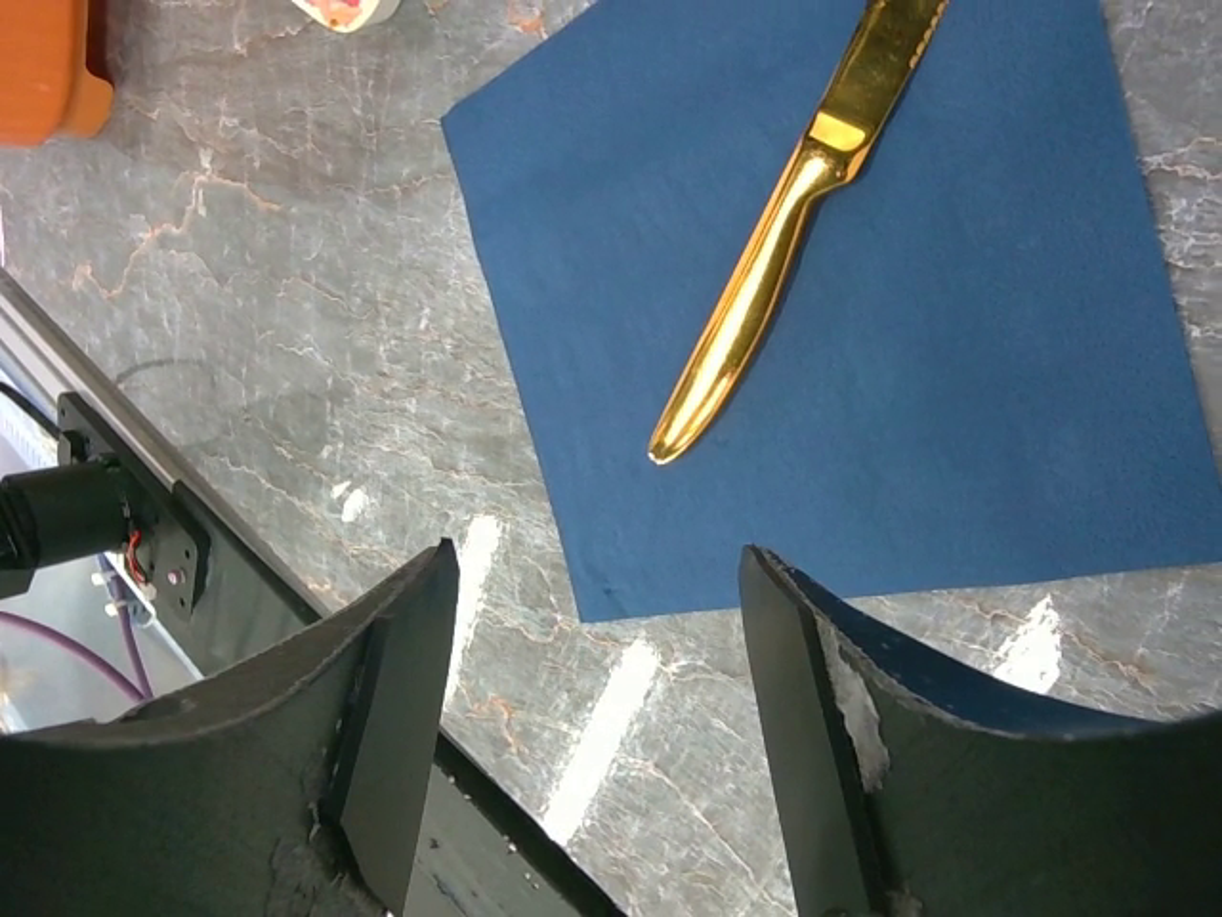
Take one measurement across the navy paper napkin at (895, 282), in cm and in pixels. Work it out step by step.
Real size ≈ 20.3 cm
Opposite edges: (501, 324), (1160, 254)
Size in pixels = √((1160 - 501)² + (324 - 254)²) = 663 px
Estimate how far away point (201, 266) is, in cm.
41.0
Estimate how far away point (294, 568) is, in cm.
41.1
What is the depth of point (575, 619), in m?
0.296
